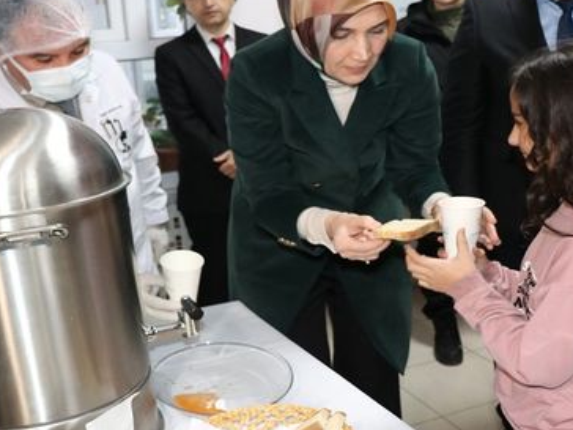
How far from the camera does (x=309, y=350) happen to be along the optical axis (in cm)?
183

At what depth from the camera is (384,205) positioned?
177cm

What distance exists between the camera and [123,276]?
1.02m

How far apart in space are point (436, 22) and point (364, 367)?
2.08 meters

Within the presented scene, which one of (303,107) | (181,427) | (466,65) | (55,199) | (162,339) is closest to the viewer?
(55,199)

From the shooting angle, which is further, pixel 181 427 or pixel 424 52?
pixel 424 52

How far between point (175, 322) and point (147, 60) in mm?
2402

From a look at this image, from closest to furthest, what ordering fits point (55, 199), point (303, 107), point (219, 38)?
point (55, 199) → point (303, 107) → point (219, 38)

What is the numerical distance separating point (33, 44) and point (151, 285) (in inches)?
29.0

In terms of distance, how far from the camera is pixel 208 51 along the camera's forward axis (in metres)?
3.14

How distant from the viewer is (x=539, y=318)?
1.21 m

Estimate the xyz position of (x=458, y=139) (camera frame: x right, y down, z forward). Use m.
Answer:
(0.52, -0.23, 2.26)

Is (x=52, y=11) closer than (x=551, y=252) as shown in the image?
No

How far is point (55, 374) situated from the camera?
37.6 inches

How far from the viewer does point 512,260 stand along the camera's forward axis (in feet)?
7.43

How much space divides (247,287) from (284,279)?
11cm

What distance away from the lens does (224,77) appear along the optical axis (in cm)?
316

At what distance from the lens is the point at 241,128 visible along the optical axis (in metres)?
1.69

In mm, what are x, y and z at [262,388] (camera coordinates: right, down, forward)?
(-37, 269, 1203)

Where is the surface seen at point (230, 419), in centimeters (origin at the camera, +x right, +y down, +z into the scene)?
(-7, 27, 103)

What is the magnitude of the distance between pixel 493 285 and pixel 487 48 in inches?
36.7

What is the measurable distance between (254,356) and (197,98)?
200 cm

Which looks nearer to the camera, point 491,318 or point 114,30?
point 491,318
